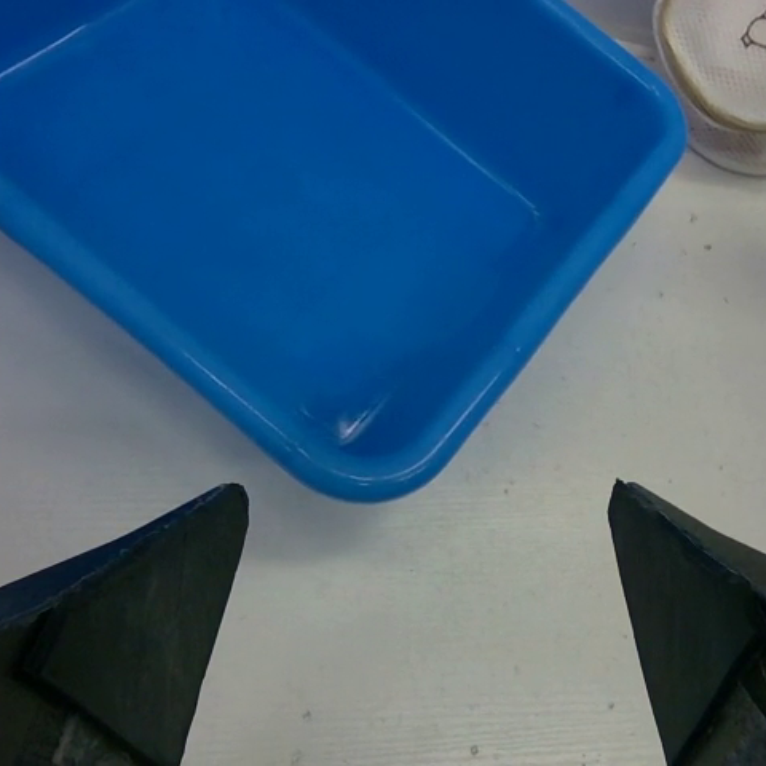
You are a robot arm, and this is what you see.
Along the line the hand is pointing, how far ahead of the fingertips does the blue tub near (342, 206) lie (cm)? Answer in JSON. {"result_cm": 29}
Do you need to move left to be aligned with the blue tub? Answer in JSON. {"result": true}
